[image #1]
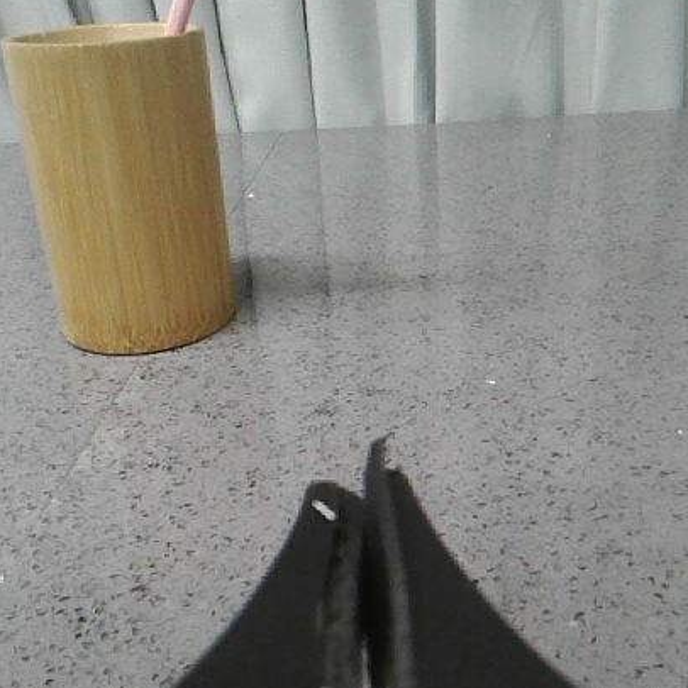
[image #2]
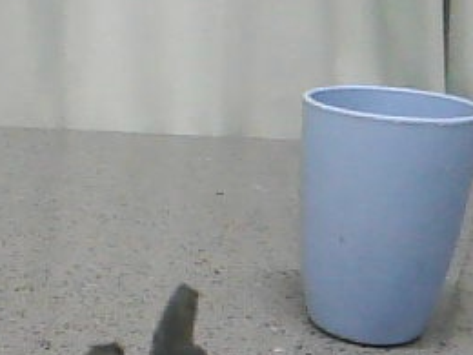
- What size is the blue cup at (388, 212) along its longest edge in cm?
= 12
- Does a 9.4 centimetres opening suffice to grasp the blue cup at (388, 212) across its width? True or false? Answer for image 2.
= True
